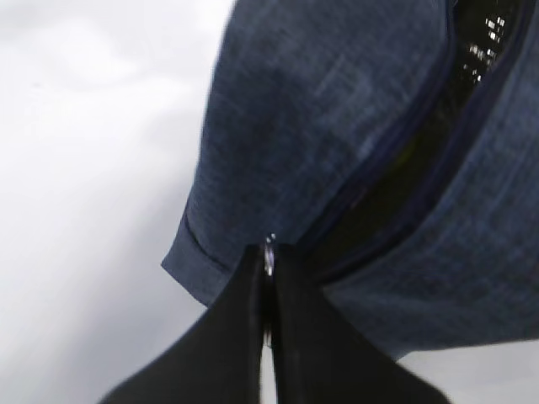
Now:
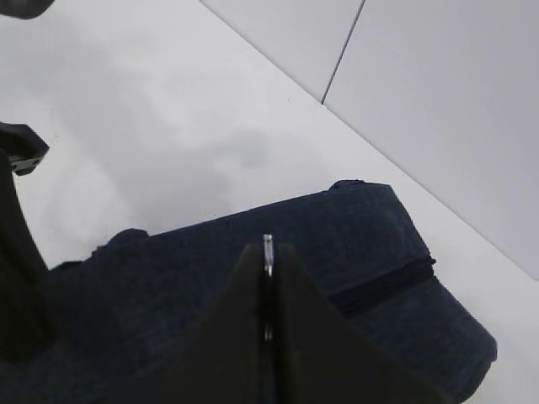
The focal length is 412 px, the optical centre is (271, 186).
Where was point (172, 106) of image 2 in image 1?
[144, 33]
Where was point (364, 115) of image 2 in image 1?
out of view
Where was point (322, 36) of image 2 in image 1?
out of view
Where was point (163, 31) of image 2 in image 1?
out of view
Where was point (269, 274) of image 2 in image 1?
on the gripper
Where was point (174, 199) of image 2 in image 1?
[174, 103]
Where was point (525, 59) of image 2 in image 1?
out of view
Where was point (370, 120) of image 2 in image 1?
out of view
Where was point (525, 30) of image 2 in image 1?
out of view
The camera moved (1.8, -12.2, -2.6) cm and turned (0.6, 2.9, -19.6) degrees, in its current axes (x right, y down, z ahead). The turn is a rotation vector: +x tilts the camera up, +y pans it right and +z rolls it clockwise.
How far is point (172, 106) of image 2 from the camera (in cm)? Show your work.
Same point in image 1: (144, 33)
Lens distortion: small
Corrected for the turn = (144, 33) rotated by (-0.6, -2.9, 19.6) degrees = (181, -2)
Shift in y = -2 - 106 = -108 px
Pixels from centre = -2 - 186 = -188 px
Depth = (focal length × move down - pixels from centre × move ahead) / shift = (412 × (-12.2) - (-188) × (-2.6)) / (-108) = (-5026.4 - 488.8) / (-108) = -5515.2 / (-108) = 51.1 cm
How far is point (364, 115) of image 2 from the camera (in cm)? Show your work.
Same point in image 1: out of view, so can't triangulate
Depth by eye ≈ 55.1 cm
